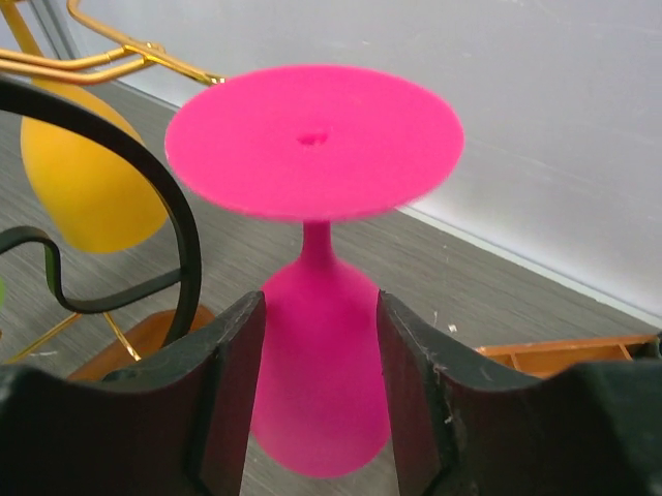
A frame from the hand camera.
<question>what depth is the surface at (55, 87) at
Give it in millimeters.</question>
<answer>240</answer>
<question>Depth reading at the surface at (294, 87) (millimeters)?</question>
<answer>117</answer>
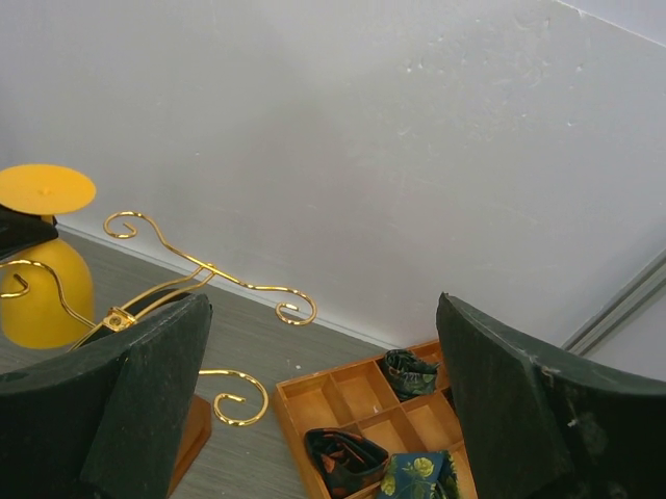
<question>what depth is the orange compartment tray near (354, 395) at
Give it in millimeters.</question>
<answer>658</answer>
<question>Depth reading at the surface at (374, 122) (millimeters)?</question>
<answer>559</answer>
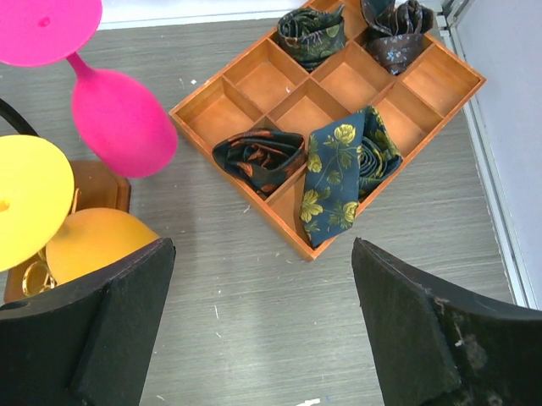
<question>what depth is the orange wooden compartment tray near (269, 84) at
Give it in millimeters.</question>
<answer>488</answer>
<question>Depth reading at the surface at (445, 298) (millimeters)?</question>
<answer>80</answer>
